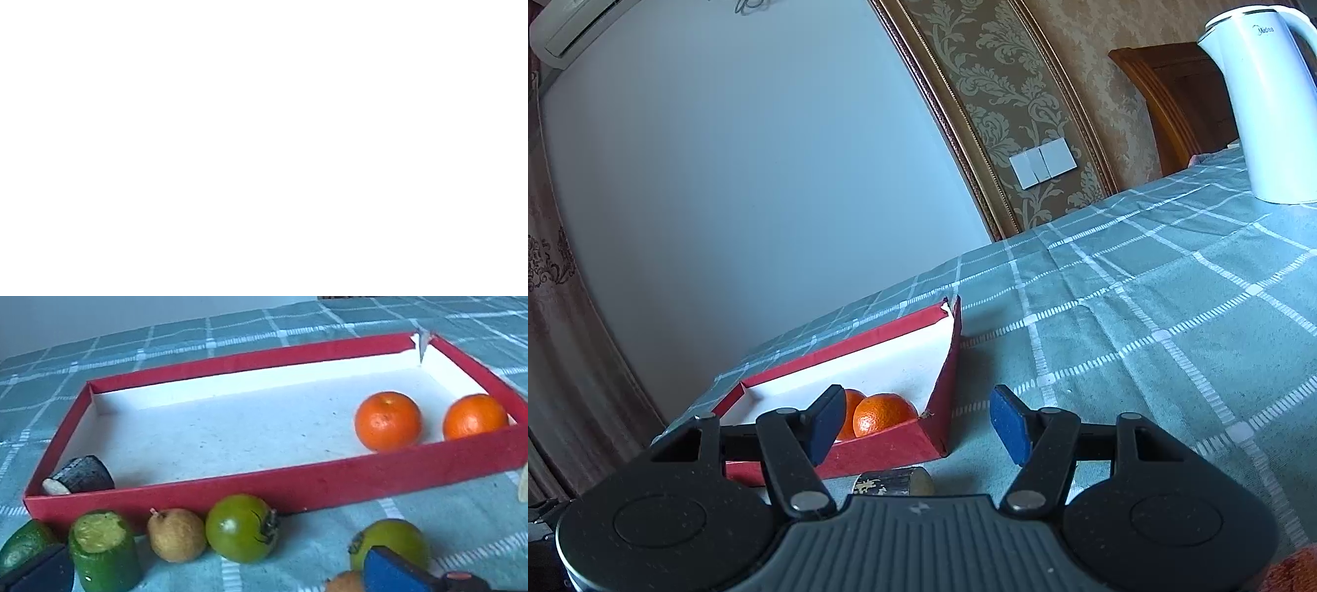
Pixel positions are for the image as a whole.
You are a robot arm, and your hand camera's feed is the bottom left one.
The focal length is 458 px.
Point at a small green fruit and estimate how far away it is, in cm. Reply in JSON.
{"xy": [23, 543], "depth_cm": 21.6}
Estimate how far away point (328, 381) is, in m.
0.398
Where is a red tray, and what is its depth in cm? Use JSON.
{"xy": [294, 478], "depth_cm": 23.1}
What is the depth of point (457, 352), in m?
0.345
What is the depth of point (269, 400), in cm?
37.9
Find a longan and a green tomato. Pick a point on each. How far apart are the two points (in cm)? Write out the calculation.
Longan: at (177, 536), depth: about 21.6 cm
Green tomato: at (241, 528), depth: about 20.5 cm
Difference in the image plane: about 3.1 cm
Depth difference = 21.6 - 20.5 = 1.1 cm
Straight-line distance = sqrt(difference in the image plane^2 + depth difference^2) = sqrt(3.1^2 + 1.1^2) = 3.3 cm
